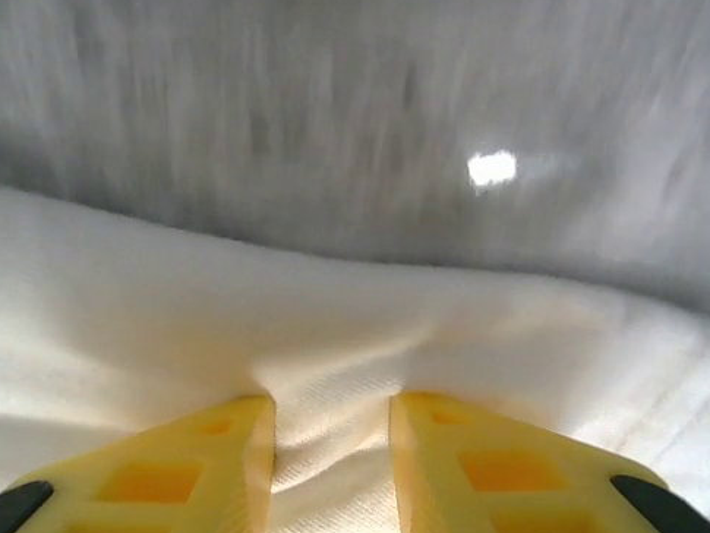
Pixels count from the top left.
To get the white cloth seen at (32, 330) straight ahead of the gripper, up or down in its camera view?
up
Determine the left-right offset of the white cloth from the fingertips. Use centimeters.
left: 4.0 centimetres
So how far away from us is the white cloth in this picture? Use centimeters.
7.5 centimetres
